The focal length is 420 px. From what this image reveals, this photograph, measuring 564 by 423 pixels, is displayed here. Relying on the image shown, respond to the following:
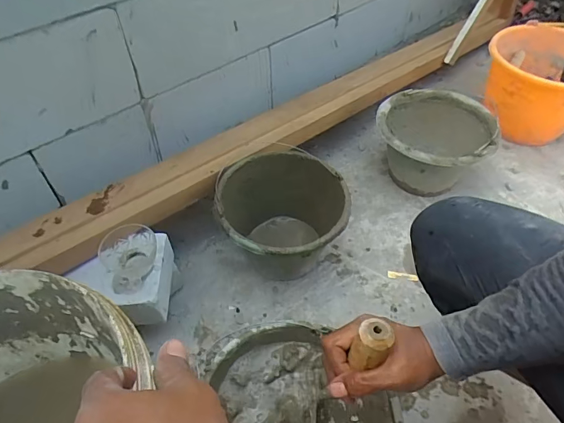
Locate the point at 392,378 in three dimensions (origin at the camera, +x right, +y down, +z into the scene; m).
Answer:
(0.105, 0.160, 0.400)

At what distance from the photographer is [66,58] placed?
30.76 inches

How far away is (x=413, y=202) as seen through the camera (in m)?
0.991

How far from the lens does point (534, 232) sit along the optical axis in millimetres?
507

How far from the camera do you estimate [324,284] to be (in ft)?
2.780

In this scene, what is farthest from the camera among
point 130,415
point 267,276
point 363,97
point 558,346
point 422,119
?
point 363,97

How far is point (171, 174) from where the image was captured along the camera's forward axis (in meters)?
0.817

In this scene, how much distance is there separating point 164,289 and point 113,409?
50.0 cm

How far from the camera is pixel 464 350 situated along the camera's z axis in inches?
16.15

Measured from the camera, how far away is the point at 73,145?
2.897 feet

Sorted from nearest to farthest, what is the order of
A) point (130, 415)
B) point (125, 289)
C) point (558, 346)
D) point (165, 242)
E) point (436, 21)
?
point (130, 415)
point (558, 346)
point (125, 289)
point (165, 242)
point (436, 21)

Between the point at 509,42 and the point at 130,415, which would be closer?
the point at 130,415

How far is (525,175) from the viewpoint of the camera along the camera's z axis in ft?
3.475

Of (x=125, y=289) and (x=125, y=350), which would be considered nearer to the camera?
(x=125, y=350)

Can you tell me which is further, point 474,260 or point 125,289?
point 125,289

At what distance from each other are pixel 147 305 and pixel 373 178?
62.8cm

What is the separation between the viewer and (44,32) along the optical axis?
0.732 metres

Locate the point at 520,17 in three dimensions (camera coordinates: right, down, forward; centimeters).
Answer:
(88.6, -72.2, 155.3)

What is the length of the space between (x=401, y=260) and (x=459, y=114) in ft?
1.219

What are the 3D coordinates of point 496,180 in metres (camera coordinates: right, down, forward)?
(0.535, -0.077, 1.040)

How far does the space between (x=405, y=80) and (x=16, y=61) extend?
93.1cm

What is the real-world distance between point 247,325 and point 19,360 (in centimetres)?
37.3

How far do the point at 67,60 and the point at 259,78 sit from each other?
1.637 feet
